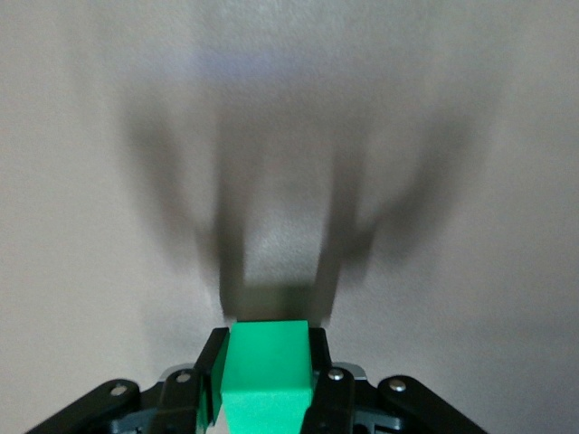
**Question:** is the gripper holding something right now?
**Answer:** yes, it is

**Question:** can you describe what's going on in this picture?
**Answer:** a black gripper is holding a bright green block between its fingers at the bottom of the view. behind it is a plain greyish surface with blurry, overlapping shadows spreading across it.

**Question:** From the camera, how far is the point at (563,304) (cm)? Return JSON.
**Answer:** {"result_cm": 16.8}

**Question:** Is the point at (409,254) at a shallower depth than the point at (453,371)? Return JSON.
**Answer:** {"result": true}

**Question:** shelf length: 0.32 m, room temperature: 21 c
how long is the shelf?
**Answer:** 0.32 m

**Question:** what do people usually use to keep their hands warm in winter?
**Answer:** gloves or mittens

